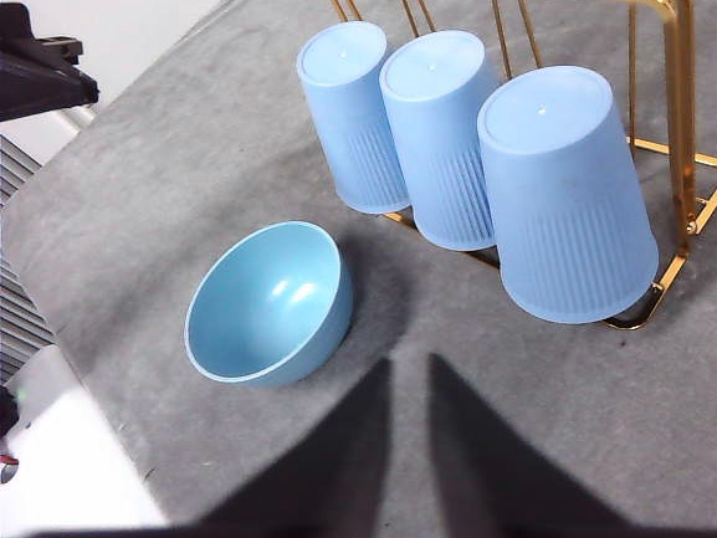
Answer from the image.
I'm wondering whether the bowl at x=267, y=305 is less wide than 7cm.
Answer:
No
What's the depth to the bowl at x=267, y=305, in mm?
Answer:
422mm, roughly.
